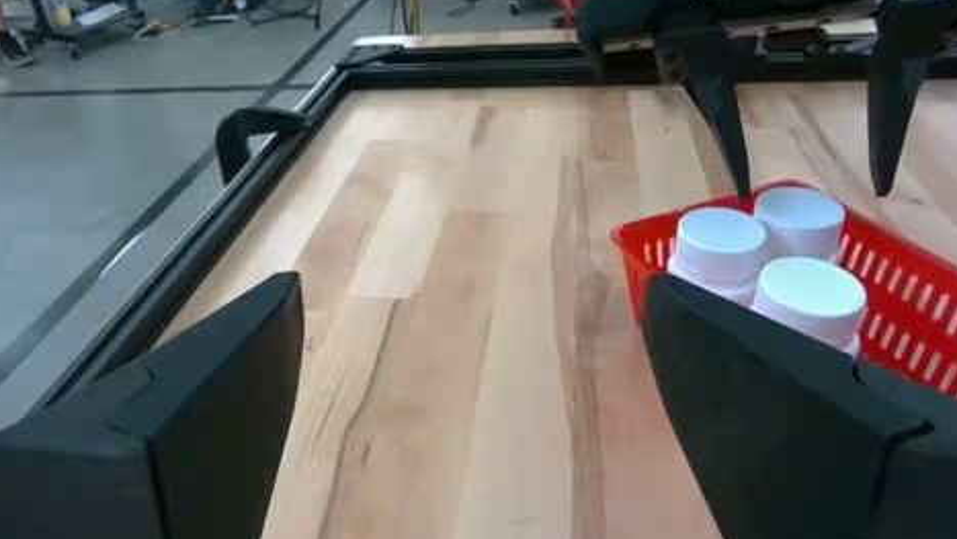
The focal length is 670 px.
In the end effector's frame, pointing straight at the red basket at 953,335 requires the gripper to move down.
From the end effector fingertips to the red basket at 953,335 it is 26.8 centimeters.
